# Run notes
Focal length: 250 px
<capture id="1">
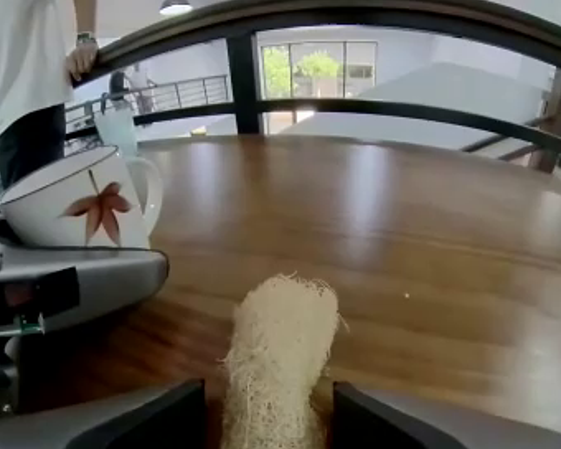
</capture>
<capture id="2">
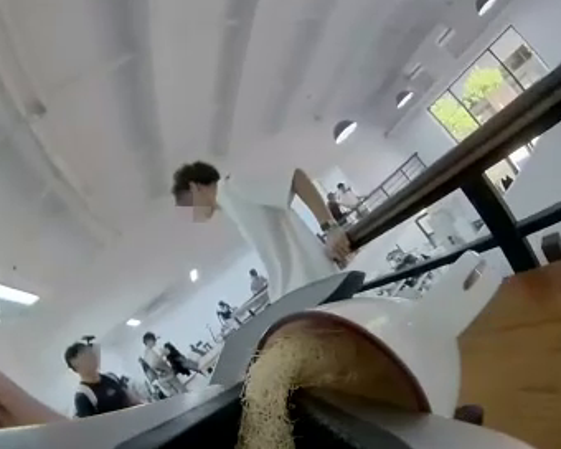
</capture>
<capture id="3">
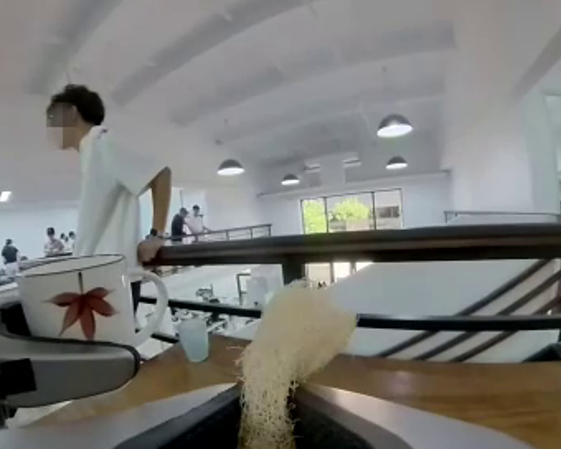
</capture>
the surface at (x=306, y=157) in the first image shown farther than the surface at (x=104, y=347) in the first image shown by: 25.6 centimetres.
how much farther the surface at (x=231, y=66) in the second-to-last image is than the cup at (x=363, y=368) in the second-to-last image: 327.6 centimetres.
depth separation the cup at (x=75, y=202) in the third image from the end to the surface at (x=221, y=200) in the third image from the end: 15.9 centimetres.
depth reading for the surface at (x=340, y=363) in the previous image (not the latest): 9.2 centimetres.
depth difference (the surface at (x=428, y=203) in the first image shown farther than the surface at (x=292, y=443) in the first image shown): 17.3 centimetres.
